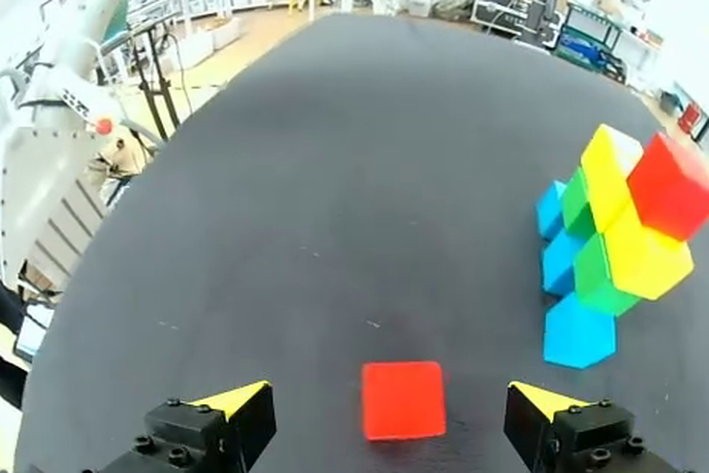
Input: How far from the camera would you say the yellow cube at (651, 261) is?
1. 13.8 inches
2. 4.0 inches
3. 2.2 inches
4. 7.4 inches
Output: 2.
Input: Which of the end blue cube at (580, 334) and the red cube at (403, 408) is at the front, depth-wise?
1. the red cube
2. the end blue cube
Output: 1.
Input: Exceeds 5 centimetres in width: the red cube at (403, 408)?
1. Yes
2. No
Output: 2.
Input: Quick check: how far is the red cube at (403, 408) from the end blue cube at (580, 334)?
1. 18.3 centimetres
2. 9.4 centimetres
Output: 2.
